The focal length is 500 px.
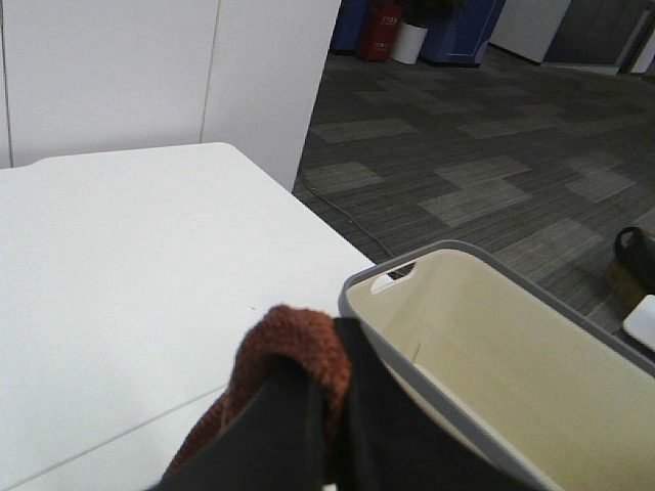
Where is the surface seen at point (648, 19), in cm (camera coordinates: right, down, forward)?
(483.9, -304.6, 762.6)

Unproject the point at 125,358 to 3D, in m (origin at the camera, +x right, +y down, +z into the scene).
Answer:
(-0.248, 0.168, 0.629)

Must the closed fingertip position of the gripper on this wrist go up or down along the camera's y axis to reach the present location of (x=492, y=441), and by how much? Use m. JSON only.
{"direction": "down", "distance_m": 0.140}

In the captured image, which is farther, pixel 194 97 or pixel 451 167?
pixel 451 167

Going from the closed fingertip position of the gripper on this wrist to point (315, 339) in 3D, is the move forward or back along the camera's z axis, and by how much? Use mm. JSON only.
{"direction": "back", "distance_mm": 20}

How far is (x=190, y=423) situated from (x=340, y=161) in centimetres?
270.5

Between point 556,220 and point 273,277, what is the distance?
9.428ft

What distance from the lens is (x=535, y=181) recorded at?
146.10 inches

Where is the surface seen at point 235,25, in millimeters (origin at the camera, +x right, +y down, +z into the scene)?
(-200, -442, 1135)

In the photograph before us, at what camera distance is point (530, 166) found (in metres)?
3.953

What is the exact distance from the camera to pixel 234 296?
0.771m

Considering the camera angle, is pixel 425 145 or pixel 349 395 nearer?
pixel 349 395

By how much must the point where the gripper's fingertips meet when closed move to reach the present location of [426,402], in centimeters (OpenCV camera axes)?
(8.6, 12.2, 31.5)

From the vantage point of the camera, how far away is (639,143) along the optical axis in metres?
5.257

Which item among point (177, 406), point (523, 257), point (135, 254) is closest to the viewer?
point (177, 406)

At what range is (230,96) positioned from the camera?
1.232 metres

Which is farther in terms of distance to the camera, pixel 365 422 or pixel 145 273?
pixel 145 273

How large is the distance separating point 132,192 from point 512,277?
67.0cm

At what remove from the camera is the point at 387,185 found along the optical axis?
3070mm

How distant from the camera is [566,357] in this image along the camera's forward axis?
0.596 metres

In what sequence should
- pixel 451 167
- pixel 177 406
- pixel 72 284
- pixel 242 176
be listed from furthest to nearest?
pixel 451 167
pixel 242 176
pixel 72 284
pixel 177 406

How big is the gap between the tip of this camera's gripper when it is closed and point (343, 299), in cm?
39.1

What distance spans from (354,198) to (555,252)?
118.6cm

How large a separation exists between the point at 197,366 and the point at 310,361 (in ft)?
1.951

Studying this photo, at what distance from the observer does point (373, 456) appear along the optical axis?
66mm

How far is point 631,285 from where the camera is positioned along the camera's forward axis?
8.593ft

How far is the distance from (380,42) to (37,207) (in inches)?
201.45
